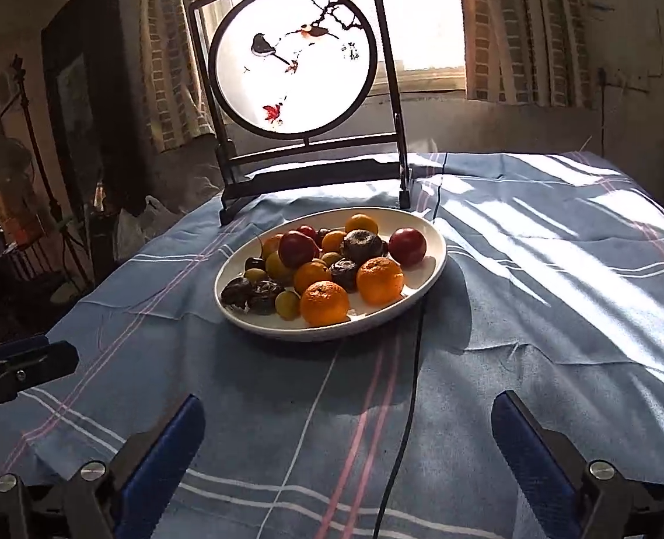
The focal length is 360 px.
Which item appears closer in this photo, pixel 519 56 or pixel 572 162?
pixel 572 162

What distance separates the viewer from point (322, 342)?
32.0 cm

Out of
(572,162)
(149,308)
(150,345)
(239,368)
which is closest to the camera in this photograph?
(239,368)

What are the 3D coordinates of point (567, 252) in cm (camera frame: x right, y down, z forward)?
(28.1, -2.5, 36.4)

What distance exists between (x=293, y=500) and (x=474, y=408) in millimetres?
135

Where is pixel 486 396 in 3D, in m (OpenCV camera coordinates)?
(0.109, 0.089, 0.225)

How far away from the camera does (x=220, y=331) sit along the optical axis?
36.0cm

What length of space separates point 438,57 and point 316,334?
1201 millimetres

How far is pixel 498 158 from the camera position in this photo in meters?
0.712

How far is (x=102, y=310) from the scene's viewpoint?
1.490ft

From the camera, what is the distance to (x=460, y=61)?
105.9 centimetres

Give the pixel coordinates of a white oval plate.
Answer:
(429, 239)

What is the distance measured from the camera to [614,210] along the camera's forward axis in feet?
1.372

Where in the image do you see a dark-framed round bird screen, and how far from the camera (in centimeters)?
(292,64), 56.0 centimeters

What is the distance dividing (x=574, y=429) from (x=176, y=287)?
1.586 feet

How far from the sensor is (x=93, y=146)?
142.6 cm

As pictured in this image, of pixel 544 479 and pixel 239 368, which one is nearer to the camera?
pixel 544 479

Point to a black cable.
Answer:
(406, 434)

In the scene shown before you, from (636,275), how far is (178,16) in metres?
1.602

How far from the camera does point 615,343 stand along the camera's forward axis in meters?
0.230
